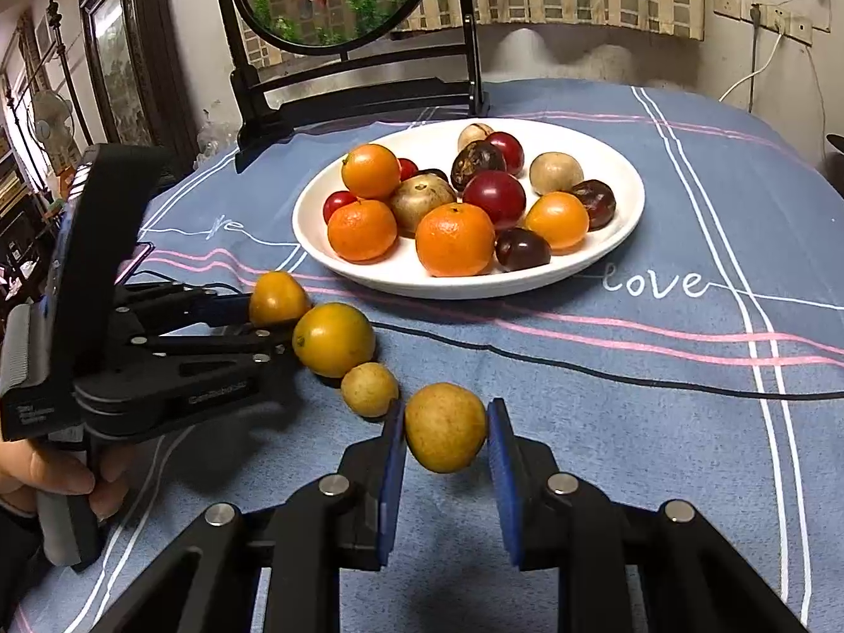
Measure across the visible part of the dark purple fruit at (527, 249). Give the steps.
Real size ≈ 2.9 cm
Endpoints: (495, 249), (550, 249)
Size in pixels = 550 − 495 = 55 px
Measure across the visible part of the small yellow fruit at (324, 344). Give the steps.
Real size ≈ 3.9 cm
Endpoints: (299, 359), (367, 319)
Size in pixels = √((367 − 299)² + (359 − 319)²) = 79 px
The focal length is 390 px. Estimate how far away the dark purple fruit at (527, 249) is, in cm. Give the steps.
Depth = focal length × real size / size in pixels = 390 × 2.9 / 55 = 20.6 cm
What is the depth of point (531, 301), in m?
0.21
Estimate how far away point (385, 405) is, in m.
0.17
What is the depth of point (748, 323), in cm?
16.3
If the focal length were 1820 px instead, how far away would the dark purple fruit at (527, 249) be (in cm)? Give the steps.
Depth = focal length × real size / size in pixels = 1820 × 2.9 / 55 = 96.0 cm
